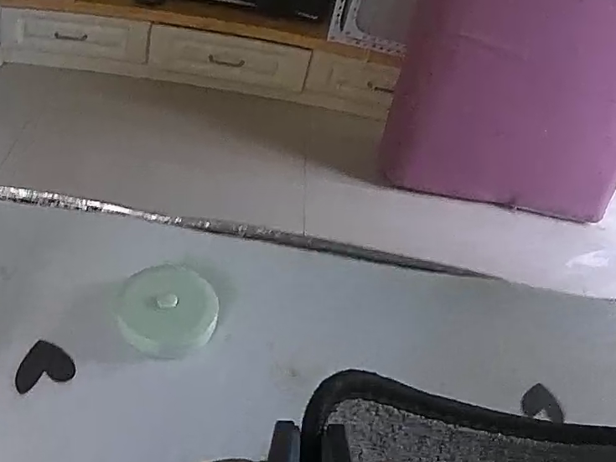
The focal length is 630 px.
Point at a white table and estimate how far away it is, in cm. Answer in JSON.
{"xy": [398, 318], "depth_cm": 34.8}
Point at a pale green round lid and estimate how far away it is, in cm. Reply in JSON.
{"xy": [168, 309], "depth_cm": 30.0}
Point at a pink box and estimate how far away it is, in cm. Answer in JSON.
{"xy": [532, 75], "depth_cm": 152.3}
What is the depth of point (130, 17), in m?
1.67
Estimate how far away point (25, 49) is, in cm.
173.1
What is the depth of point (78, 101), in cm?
170.5
